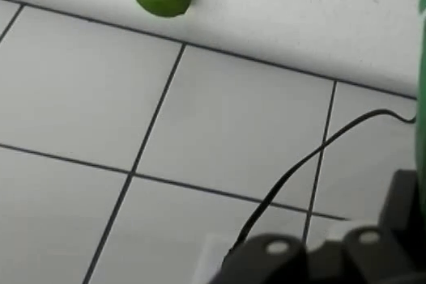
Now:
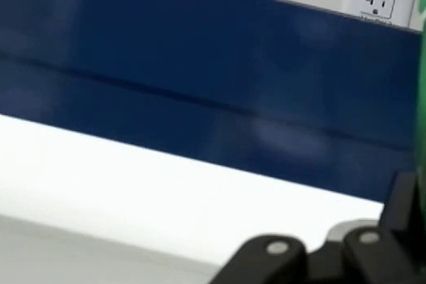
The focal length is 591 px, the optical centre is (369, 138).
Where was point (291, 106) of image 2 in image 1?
out of view
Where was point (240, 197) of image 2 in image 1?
out of view
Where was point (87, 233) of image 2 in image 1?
out of view
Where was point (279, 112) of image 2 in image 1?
out of view
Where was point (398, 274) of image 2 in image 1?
on the gripper
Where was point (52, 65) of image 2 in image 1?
out of view
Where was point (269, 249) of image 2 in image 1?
on the gripper
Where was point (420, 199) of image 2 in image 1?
on the gripper
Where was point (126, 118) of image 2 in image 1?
out of view
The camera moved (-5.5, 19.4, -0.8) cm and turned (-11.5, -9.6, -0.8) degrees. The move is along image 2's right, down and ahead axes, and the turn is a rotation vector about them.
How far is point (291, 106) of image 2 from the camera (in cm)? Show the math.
Same point in image 1: out of view, so can't triangulate
Depth ≈ 21.9 cm
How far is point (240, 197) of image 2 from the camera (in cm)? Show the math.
Same point in image 1: out of view, so can't triangulate
Depth ≈ 24.0 cm
